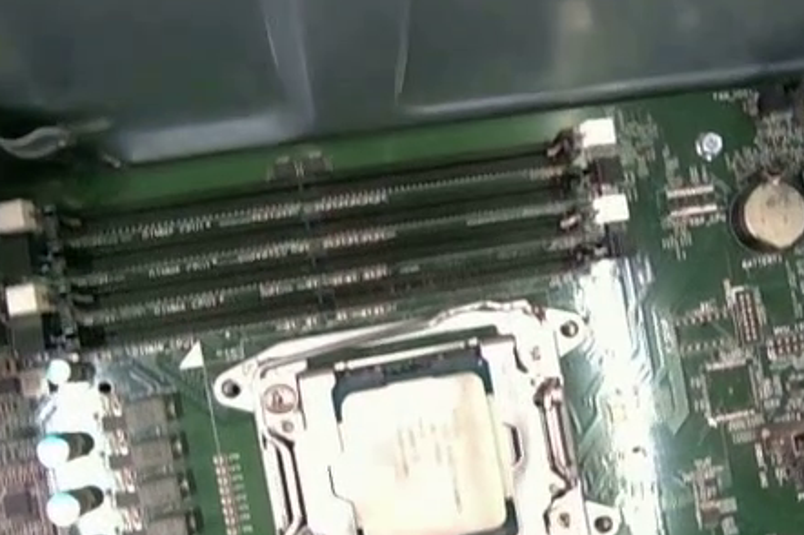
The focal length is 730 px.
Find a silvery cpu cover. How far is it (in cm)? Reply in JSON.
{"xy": [302, 466], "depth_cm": 18.9}
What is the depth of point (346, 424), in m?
0.19
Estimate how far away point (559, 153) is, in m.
0.20
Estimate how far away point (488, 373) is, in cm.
19.6
